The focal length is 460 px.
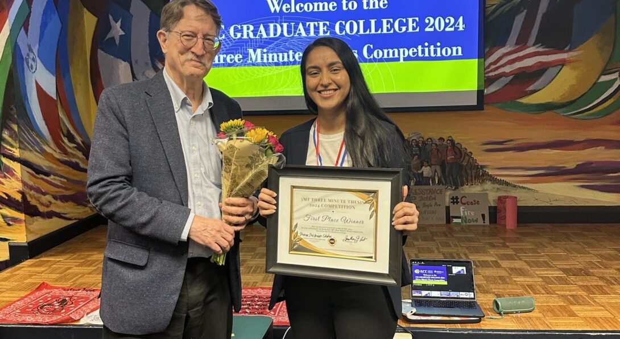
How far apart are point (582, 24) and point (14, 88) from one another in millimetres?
5596

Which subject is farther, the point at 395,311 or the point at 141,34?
the point at 141,34

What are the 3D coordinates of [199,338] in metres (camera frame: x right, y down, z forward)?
(-0.35, 0.54, 1.49)

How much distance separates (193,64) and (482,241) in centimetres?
376

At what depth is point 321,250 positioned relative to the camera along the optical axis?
1.43 metres

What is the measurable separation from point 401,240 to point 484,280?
2.33 metres

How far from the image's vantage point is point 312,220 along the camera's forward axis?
1.44 m

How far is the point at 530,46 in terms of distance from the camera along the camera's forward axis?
4996mm

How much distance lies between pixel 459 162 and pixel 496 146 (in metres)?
0.43

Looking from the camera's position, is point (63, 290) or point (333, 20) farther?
point (333, 20)

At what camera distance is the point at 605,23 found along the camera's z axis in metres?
4.87

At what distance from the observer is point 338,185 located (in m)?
1.42

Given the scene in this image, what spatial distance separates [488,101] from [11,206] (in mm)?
4870

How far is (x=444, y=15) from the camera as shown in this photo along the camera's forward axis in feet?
15.3

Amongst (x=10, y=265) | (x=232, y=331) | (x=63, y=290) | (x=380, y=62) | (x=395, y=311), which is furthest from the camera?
(x=380, y=62)

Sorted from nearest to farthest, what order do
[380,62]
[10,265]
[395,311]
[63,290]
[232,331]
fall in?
[395,311] → [232,331] → [63,290] → [10,265] → [380,62]

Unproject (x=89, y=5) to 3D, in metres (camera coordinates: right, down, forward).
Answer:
(-2.52, -1.86, 5.28)

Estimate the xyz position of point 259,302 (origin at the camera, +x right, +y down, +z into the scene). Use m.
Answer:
(-0.33, 0.87, 3.04)

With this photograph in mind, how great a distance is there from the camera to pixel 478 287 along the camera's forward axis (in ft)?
10.7

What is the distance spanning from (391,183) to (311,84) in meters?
0.41

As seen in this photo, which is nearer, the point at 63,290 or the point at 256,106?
the point at 63,290

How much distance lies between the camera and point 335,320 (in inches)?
57.4

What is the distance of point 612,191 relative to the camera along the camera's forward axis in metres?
5.05
